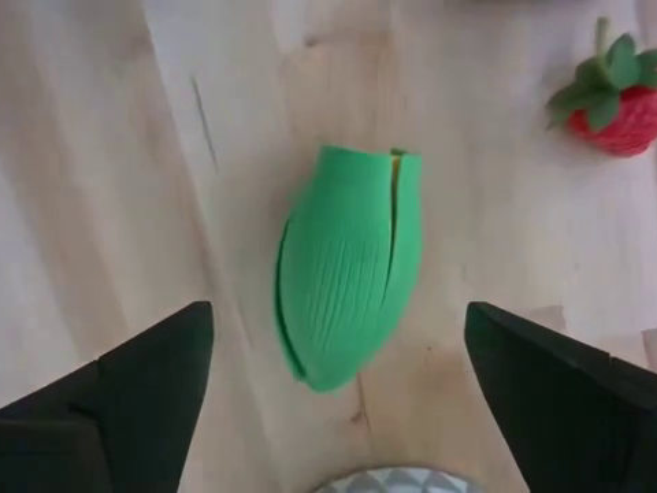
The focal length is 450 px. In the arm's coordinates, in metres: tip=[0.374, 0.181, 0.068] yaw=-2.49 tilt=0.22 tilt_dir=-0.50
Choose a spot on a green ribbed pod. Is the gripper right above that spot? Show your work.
Green ribbed pod: pixel (348, 284)
Spot straight below the gripper: (352, 288)
Error right in the image ≈ -0.002 m
Error up in the image ≈ 0.001 m
Image right, in the arm's axes = (cos(yaw), sin(yaw)) = (cos(-2.49), sin(-2.49)) = (-0.795, -0.606)
Image up, in the arm's axes = (-sin(yaw), cos(yaw)) = (0.606, -0.795)
Move = error right · image right + error up · image up = -0.002 · (-0.795, -0.606) + 0.001 · (0.606, -0.795) = (0.002, 0.000) m
Goal = tip + move = (0.374, 0.181) + (0.002, 0.000) = (0.376, 0.181) m
Length of the move = √(0.002² + 0.000²) = 0.002 m
Lined up (within 0.02 m)? 0.002 < 0.02, so yes
